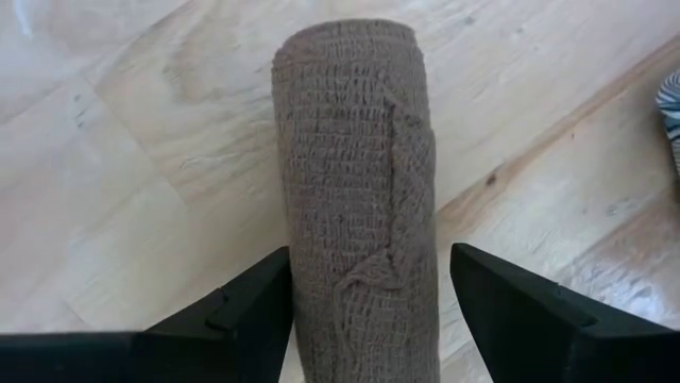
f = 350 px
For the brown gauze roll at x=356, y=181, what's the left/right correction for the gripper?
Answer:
0.7 cm left, roughly.
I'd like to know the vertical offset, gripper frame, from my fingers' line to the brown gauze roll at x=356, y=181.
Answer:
3.0 cm up in the wrist view.
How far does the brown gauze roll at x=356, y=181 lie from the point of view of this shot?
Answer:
Close to 8.1 cm.
